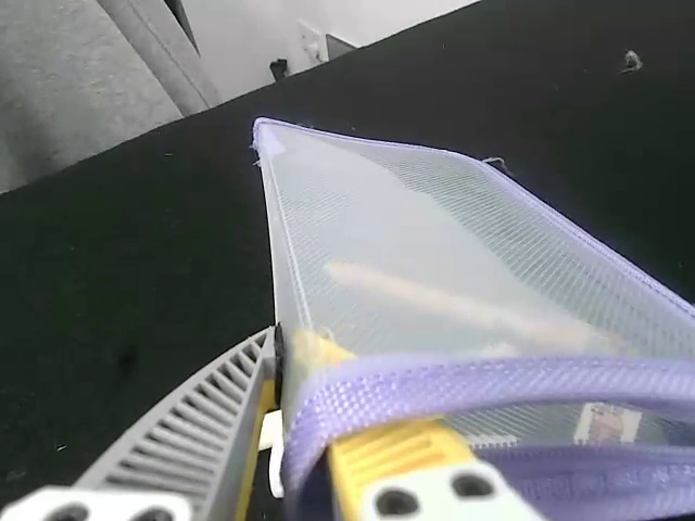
Query: Give the depth of the spot at (106, 79) relative to the camera.
(A) 89.1 cm
(B) 49.2 cm
Result: B
Query: Distance of the spot at (659, 55) from the lens?
(A) 65.3 cm
(B) 16.4 cm
(C) 32.8 cm
(D) 8.3 cm
Result: C
Query: Distance from camera: which is greater, the spot at (629, 62) or the spot at (130, 450)?
(A) the spot at (629, 62)
(B) the spot at (130, 450)
Result: A
Query: Along the viewing direction, how far away is the spot at (493, 32)?
(A) 62.7 cm
(B) 36.6 cm
Result: B
Query: What is the depth value of the spot at (651, 113)?
(A) 29.3 cm
(B) 7.9 cm
(C) 4.1 cm
(D) 15.2 cm
Result: A
Query: Is the spot at (77, 21) more distant from the camera than 30 cm?
(A) Yes
(B) No
Result: A
Query: What is the Euclidean distance between the spot at (629, 62) and the spot at (651, 113)?
(A) 3.0 cm
(B) 5.4 cm
(C) 9.7 cm
(D) 1.7 cm
Result: B
